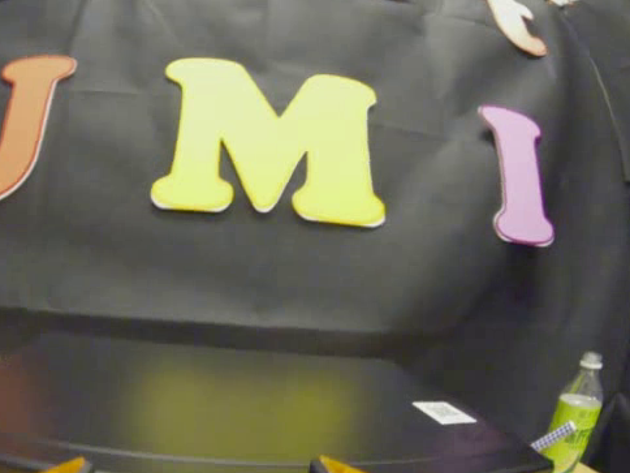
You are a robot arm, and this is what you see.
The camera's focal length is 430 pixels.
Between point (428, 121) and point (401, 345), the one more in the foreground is point (401, 345).
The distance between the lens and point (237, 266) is 556 mm.
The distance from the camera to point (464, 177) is 711 mm.
